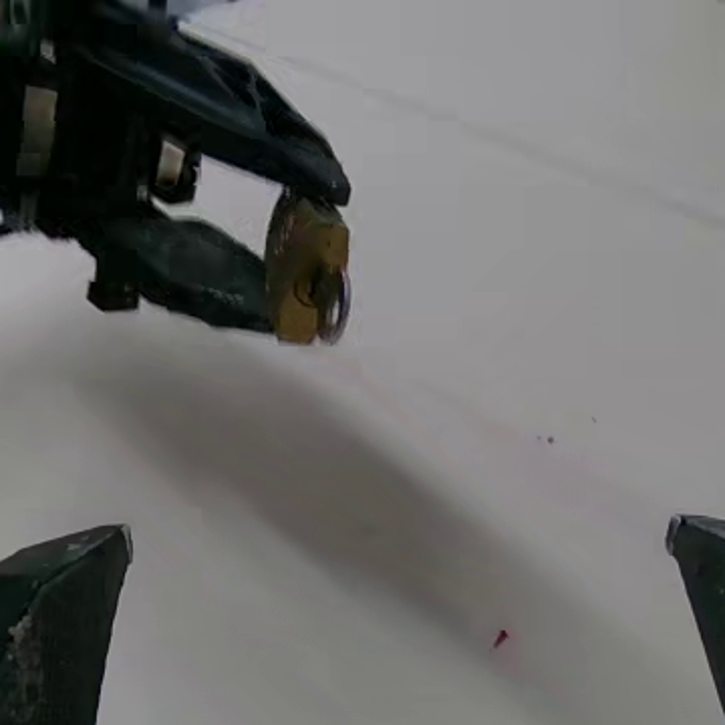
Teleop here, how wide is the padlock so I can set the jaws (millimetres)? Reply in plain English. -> Somewhere near 16 mm.
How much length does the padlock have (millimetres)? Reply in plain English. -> My estimate is 29 mm.
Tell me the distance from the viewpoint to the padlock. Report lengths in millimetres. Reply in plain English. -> About 155 mm.
